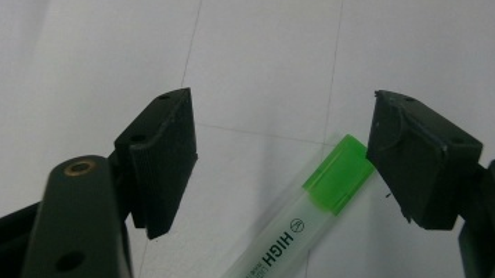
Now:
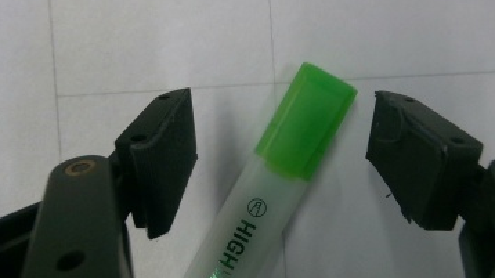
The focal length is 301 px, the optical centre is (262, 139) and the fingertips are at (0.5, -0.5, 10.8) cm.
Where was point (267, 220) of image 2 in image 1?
[303, 235]
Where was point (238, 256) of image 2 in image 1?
[276, 257]
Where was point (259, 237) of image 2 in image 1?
[295, 246]
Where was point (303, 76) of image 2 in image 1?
[345, 144]
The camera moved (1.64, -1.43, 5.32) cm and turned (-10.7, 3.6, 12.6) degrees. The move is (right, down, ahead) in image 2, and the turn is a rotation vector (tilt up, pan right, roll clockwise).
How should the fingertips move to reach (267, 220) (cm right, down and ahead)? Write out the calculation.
In image 1: (303, 235)
Lens distortion: small
Without the rotation = (303, 235) rotated by (10.7, -3.6, -12.6) degrees = (296, 167)
Parallax in y = 167 - 220 = -53 px
Pixels from centre = 167 - 139 = 28 px
Depth = (focal length · move down - pixels from centre · move ahead) / parallax = (301 · (-1.43) - 28 · 5.32) / (-53) = (-430.43 - 148.96) / (-53) = -579.39 / (-53) = 10.9 cm
Right of the camera = (x - centre x) · depth / focal length = (267 - 262) · 10.9 / 301 = 0.2 cm
Down from the camera = (y - centre y) · depth / focal length = (220 - 139) · 10.9 / 301 = 2.9 cm
From the fingertips = (right, down, depth) - fingertips = (0.2, 2.9, 10.9) - (0.5, -0.5, 10.8) = (-0.3, 3.4, 0.1) cm
Between the fingers? no
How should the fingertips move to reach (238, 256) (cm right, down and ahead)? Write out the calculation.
In image 1: (276, 257)
Lens distortion: small
Without the rotation = (276, 257) rotated by (10.7, -3.6, -12.6) degrees = (275, 193)
Parallax in y = 193 - 256 = -63 px
Pixels from centre = 193 - 139 = 54 px
Depth = (focal length · move down - pixels from centre · move ahead) / parallax = (301 · (-1.43) - 54 · 5.32) / (-63) = (-430.43 - 287.28) / (-63) = -717.71 / (-63) = 11.4 cm
Right of the camera = (x - centre x) · depth / focal length = (238 - 262) · 11.4 / 301 = -0.9 cm
Down from the camera = (y - centre y) · depth / focal length = (256 - 139) · 11.4 / 301 = 4.4 cm
From the fingertips = (right, down, depth) - fingertips = (-0.9, 4.4, 11.4) - (0.5, -0.5, 10.8) = (-1.4, 4.9, 0.6) cm
Between the fingers? no
